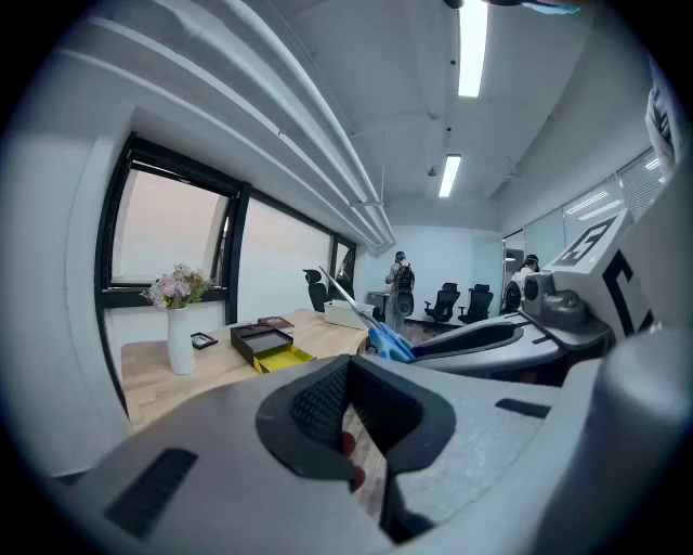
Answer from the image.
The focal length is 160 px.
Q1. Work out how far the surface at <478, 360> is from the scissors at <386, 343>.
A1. 0.2 feet.

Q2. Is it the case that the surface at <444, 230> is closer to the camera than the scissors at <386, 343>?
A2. Nope.

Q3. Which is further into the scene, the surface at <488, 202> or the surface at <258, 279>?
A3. The surface at <488, 202>.

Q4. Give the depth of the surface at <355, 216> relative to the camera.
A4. 7.9 feet.

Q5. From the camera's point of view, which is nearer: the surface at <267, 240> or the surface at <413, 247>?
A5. The surface at <267, 240>.

